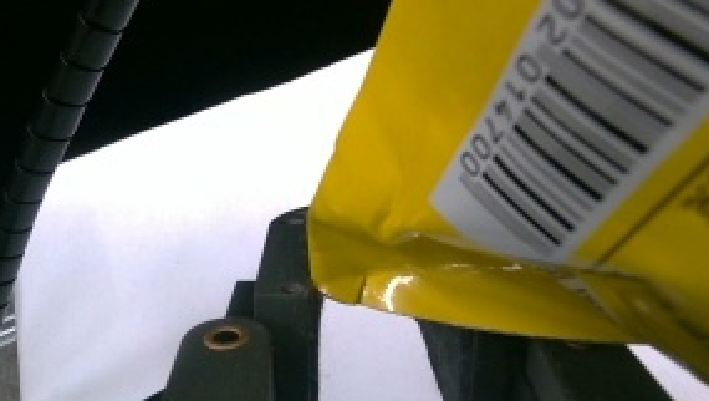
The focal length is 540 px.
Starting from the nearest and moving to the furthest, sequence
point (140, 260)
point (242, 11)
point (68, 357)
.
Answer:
point (68, 357), point (140, 260), point (242, 11)

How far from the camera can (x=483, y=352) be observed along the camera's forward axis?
77mm

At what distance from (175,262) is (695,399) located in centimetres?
24.3

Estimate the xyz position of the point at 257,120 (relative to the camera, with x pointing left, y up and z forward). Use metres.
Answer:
(0.068, 0.055, 0.378)

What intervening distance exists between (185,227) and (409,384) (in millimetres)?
159

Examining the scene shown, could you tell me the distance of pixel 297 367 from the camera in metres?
0.078

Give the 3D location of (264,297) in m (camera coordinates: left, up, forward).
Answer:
(0.013, -0.014, 0.077)

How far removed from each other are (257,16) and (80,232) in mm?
636

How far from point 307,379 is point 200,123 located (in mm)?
337

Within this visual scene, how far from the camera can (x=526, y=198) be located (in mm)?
57

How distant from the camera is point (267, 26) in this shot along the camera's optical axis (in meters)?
0.886

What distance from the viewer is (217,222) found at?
30.6cm

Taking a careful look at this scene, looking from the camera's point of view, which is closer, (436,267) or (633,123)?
(633,123)

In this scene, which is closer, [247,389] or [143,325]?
[247,389]

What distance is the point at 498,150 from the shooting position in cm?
5.7

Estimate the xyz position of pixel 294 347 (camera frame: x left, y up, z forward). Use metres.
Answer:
(0.009, -0.021, 0.077)

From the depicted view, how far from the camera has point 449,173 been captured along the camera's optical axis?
61mm

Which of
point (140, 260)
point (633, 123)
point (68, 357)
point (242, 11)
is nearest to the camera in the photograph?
point (633, 123)

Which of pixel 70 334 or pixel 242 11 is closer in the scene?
pixel 70 334

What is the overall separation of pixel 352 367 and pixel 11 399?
1.099 m

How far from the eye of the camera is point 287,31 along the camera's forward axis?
0.907 m

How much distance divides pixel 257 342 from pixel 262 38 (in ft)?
2.903

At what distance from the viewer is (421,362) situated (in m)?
0.226
